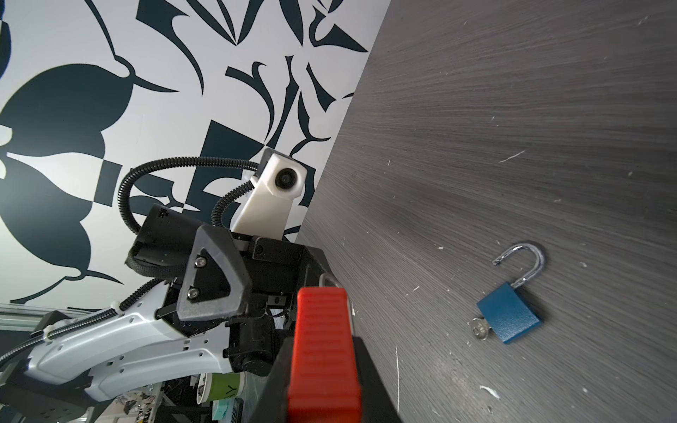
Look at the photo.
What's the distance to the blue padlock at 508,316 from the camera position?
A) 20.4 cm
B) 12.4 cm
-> A) 20.4 cm
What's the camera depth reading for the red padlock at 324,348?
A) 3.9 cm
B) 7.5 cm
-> B) 7.5 cm
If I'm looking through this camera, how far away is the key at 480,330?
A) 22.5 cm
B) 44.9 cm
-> A) 22.5 cm
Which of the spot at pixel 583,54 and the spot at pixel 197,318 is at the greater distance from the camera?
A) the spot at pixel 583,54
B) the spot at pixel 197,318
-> A) the spot at pixel 583,54
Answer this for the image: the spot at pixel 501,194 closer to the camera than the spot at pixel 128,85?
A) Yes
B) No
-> A) Yes
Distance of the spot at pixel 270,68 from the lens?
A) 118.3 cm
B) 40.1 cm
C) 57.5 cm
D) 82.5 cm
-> C) 57.5 cm
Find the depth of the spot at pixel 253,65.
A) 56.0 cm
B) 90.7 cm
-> A) 56.0 cm
